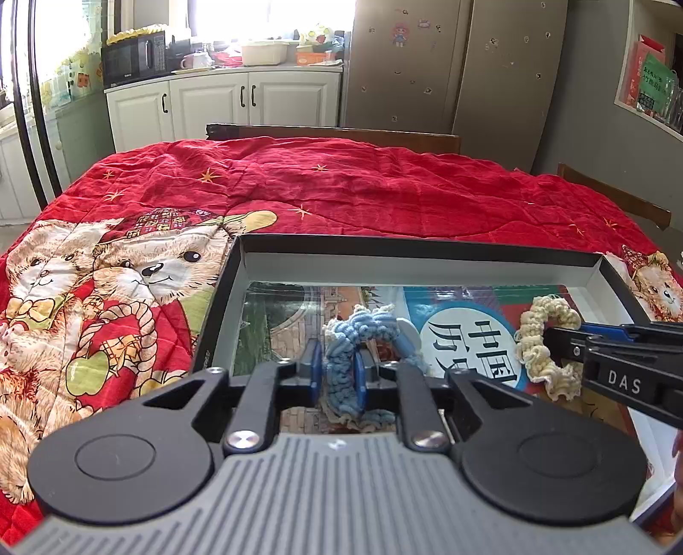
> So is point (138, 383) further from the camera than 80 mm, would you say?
yes
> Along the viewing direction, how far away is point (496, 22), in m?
around 0.843 m
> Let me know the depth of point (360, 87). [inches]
around 42.3 in
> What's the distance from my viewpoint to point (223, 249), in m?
around 0.250 m
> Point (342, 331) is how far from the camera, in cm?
around 15.0 cm
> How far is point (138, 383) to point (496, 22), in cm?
around 145.9 cm
